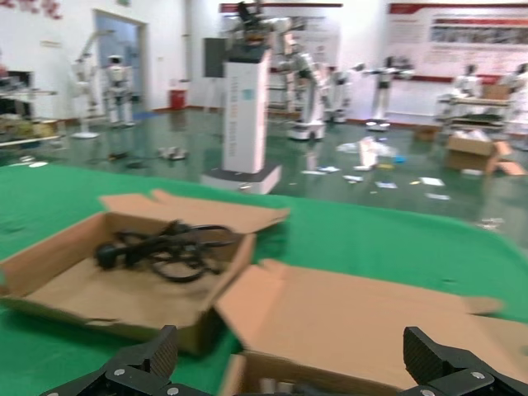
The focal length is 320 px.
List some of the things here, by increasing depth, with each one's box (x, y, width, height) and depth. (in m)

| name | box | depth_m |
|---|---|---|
| open cardboard box | [216, 260, 312, 136] | 0.317 |
| black power cable | [95, 220, 141, 63] | 0.405 |
| open cardboard box | [0, 191, 288, 163] | 0.429 |
| white mobile robot | [201, 1, 119, 193] | 2.667 |
| white paper sheet | [420, 177, 25, 9] | 3.704 |
| open cardboard box | [446, 136, 80, 40] | 4.302 |
| white humanoid robot | [278, 45, 52, 96] | 5.125 |
| white humanoid robot | [72, 31, 41, 108] | 5.233 |
| white humanoid robot | [105, 55, 30, 72] | 5.346 |
| white humanoid robot | [450, 64, 33, 33] | 5.663 |
| white humanoid robot | [325, 64, 40, 60] | 6.109 |
| white humanoid robot | [363, 57, 52, 74] | 6.188 |
| red box | [169, 90, 17, 20] | 6.571 |

